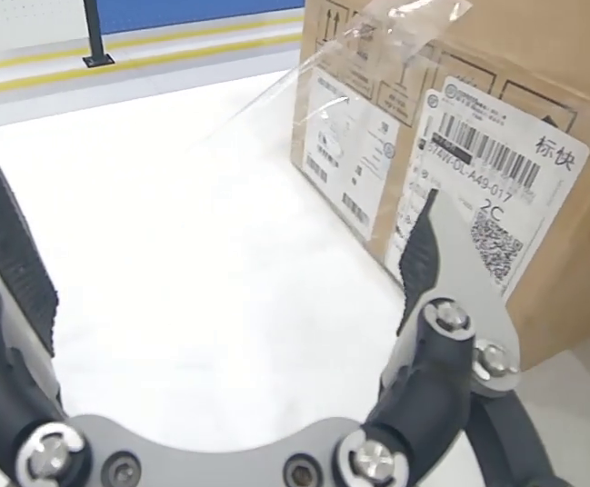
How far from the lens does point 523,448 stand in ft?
0.272

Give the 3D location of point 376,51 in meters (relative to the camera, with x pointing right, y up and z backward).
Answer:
(0.050, 0.114, -0.257)

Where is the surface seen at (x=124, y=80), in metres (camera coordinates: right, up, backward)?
(-0.773, 0.746, -1.827)

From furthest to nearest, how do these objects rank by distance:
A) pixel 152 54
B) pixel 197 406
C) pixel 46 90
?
1. pixel 152 54
2. pixel 46 90
3. pixel 197 406

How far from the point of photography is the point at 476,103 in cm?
21.1

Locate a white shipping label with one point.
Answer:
(492, 180)

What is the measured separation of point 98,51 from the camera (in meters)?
1.936

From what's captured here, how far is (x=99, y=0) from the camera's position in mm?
1810

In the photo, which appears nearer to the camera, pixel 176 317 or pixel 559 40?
pixel 559 40

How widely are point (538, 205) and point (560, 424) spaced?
0.401ft

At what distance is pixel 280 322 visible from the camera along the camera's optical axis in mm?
278

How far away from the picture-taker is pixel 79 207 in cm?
33.1

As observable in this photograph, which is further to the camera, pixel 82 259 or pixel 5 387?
pixel 82 259

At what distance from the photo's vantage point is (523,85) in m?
0.190

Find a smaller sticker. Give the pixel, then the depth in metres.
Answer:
(345, 144), 0.314 metres

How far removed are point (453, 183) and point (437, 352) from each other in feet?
0.549

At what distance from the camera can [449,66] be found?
0.713 feet

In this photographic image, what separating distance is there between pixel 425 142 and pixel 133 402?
208mm

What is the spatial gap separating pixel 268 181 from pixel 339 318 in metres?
0.146
